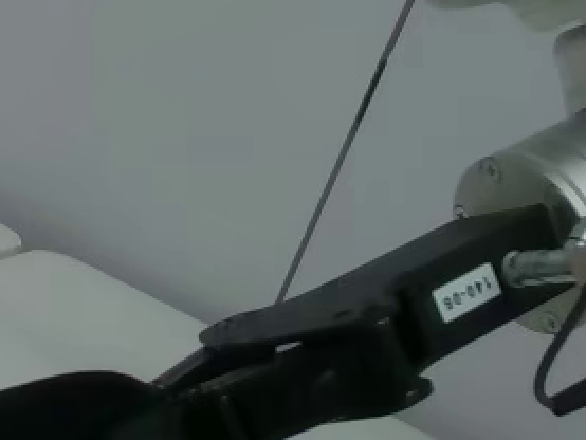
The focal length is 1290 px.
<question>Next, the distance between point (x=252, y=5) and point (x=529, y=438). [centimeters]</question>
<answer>My estimate is 32.7 cm.</answer>
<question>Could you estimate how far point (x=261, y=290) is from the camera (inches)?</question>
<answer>I'd say 33.7 in.</answer>
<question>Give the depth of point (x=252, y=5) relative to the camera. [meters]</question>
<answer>Point (x=252, y=5) sits about 0.832 m away.</answer>
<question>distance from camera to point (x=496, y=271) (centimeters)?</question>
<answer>39.8 cm from the camera.</answer>
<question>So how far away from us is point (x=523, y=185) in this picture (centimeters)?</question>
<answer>Somewhere near 42.4 cm.</answer>
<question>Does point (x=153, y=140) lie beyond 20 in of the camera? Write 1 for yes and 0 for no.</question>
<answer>1</answer>
